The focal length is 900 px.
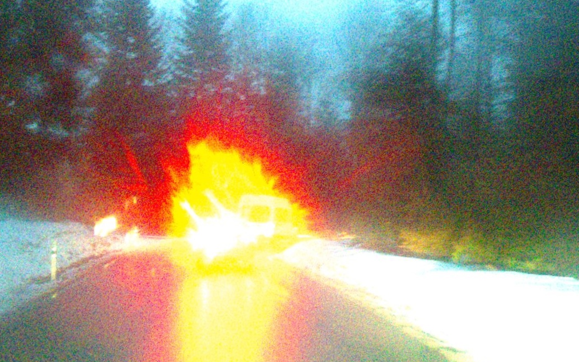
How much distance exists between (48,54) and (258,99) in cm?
3676

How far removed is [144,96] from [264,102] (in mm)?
11736

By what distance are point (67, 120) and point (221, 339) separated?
2980 cm

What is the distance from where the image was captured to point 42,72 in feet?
125

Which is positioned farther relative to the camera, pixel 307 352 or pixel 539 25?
pixel 539 25

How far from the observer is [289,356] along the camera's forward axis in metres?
9.87

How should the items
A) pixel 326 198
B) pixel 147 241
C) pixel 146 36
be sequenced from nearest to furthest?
pixel 147 241 < pixel 326 198 < pixel 146 36

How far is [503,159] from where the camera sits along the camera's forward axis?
20377 millimetres

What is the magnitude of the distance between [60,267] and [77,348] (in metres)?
13.6

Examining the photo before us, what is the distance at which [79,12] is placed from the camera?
40257mm

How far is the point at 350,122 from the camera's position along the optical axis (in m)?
35.7

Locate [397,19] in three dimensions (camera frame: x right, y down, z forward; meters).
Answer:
(4.11, -5.83, 34.13)

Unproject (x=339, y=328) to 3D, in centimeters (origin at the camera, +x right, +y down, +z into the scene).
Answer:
(69, 195, 1240)

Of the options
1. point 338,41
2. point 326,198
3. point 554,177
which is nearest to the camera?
point 554,177

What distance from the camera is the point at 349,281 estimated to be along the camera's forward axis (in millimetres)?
20789

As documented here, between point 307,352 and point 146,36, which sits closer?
point 307,352

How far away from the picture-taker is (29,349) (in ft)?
35.4

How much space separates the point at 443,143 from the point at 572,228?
14.5m

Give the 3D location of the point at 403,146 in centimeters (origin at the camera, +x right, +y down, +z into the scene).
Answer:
(422, -123, 3311)

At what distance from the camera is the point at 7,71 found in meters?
33.2

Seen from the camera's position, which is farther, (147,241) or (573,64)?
(147,241)

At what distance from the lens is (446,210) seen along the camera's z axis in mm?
26129

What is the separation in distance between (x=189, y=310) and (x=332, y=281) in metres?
7.56
